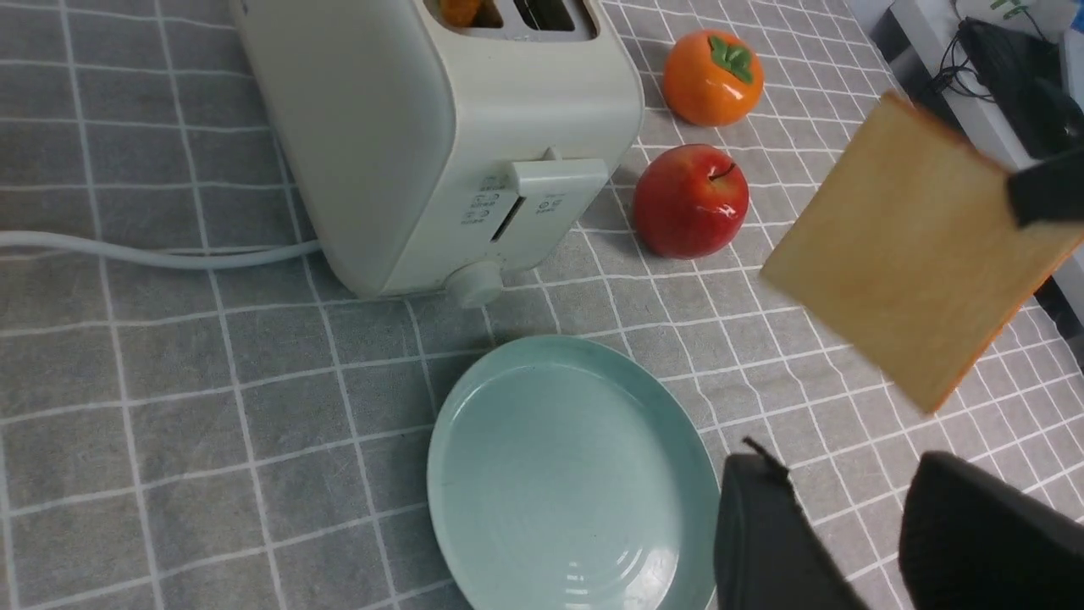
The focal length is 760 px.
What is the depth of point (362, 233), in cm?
37.3
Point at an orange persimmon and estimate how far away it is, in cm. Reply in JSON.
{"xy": [711, 75], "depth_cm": 61.4}
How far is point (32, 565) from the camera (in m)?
0.304
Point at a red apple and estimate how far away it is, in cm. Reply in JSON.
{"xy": [690, 199], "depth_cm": 51.5}
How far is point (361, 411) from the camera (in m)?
0.396
